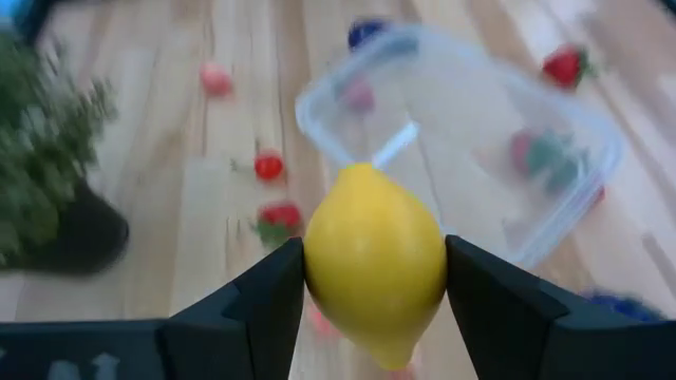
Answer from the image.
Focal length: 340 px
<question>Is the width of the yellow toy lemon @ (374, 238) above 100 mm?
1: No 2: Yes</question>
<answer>1: No</answer>
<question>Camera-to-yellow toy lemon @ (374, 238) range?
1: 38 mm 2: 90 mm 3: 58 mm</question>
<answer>2: 90 mm</answer>
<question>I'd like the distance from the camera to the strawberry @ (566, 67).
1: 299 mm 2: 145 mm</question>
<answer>1: 299 mm</answer>
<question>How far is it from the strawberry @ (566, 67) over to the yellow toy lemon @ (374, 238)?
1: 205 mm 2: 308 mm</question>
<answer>2: 308 mm</answer>
